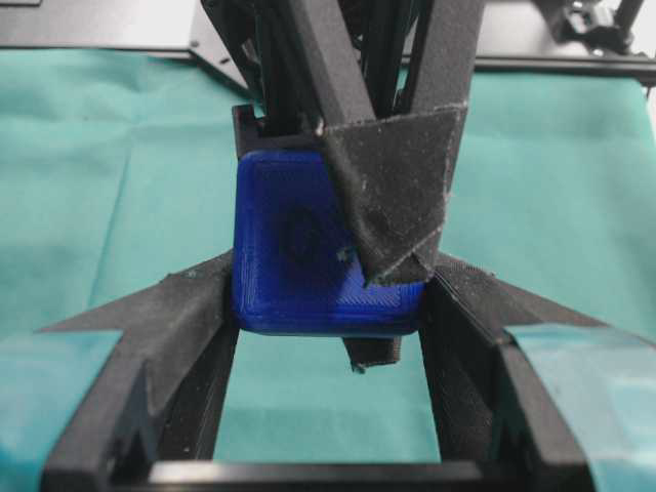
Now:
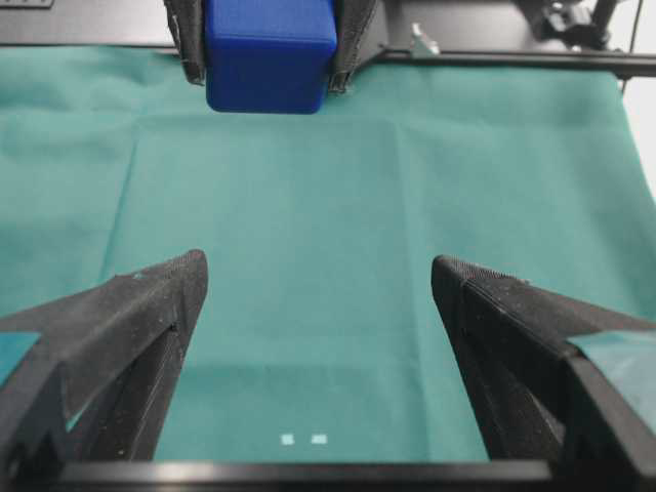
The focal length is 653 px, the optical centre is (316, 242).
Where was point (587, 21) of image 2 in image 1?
[610, 22]
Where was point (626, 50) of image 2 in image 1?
[651, 55]
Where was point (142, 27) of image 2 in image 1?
[139, 28]
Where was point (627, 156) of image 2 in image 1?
[653, 172]
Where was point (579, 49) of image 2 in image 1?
[601, 53]
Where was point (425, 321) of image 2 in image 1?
hidden
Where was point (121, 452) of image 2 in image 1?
on the gripper
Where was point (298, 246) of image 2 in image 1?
hidden
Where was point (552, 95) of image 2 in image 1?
[573, 105]
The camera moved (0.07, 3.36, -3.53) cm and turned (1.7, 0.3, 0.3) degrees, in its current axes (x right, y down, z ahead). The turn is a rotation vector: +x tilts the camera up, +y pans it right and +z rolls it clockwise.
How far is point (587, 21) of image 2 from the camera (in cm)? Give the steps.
Same point in image 1: (610, 22)
Lens distortion: small
Corrected for the turn = (610, 22) rotated by (-1.7, -0.3, -0.3) degrees = (602, 42)
Parallax in y = 42 - 21 = 21 px
Pixels from centre = 42 - 242 = -200 px
Depth = (focal length * move down - pixels from centre * move ahead) / parallax = (653 * 3.36 - (-200) * (-3.53)) / 21 = (2194.08 - 706) / 21 = 1488.08 / 21 = 70.9 cm
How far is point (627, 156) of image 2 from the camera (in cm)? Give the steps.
Same point in image 1: (653, 172)
Lens distortion: small
Corrected for the turn = (653, 172) rotated by (-1.7, -0.3, -0.3) degrees = (647, 190)
Parallax in y = 190 - 156 = 34 px
Pixels from centre = 190 - 242 = -52 px
Depth = (focal length * move down - pixels from centre * move ahead) / parallax = (653 * 3.36 - (-52) * (-3.53)) / 34 = (2194.08 - 183.56) / 34 = 2010.52 / 34 = 59.1 cm
